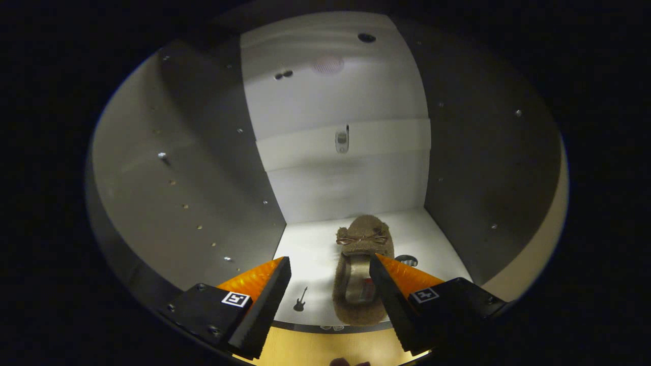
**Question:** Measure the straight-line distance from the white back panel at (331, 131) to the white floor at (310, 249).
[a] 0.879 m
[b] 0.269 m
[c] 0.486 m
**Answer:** b

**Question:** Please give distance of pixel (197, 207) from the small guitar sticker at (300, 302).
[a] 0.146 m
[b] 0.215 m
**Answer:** b

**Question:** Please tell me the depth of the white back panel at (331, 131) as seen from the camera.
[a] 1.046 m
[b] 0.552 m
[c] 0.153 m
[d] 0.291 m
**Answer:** d

